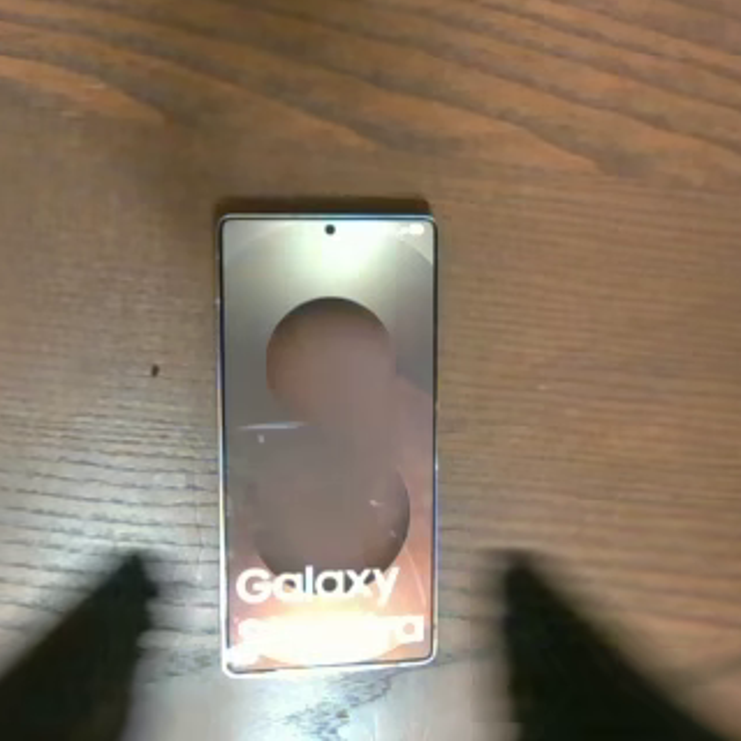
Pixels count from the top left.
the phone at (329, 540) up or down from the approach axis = down
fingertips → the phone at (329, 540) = 17.7 cm
